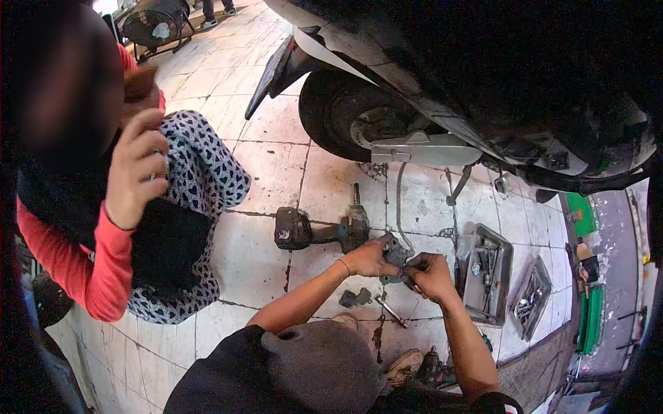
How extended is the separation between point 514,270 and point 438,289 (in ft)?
2.293

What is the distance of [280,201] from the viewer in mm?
683

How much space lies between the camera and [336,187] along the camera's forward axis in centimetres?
73.5

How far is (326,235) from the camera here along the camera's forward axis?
2.018 ft

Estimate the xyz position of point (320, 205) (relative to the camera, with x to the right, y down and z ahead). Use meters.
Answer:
(-0.066, -0.032, 0.702)

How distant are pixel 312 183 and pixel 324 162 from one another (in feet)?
0.327

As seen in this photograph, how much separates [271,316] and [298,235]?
28.1cm

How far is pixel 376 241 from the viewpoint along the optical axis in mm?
460

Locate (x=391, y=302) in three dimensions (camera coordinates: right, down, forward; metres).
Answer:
(0.167, 0.281, 0.628)

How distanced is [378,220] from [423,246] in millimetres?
187

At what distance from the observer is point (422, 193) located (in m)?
0.781

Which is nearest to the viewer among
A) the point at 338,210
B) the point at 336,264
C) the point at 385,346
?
the point at 336,264

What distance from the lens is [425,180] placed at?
31.59 inches

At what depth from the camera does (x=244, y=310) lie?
551mm

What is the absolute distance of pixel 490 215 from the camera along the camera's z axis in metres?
0.803

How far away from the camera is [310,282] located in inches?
14.72

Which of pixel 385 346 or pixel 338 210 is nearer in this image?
pixel 385 346

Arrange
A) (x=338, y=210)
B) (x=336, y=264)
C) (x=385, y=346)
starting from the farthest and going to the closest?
(x=338, y=210)
(x=385, y=346)
(x=336, y=264)

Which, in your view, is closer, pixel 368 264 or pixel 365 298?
pixel 368 264

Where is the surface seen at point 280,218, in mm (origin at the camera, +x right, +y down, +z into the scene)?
(-172, 9, 596)

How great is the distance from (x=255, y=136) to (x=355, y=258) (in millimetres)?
642

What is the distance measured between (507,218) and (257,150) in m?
1.186

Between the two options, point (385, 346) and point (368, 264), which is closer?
point (368, 264)
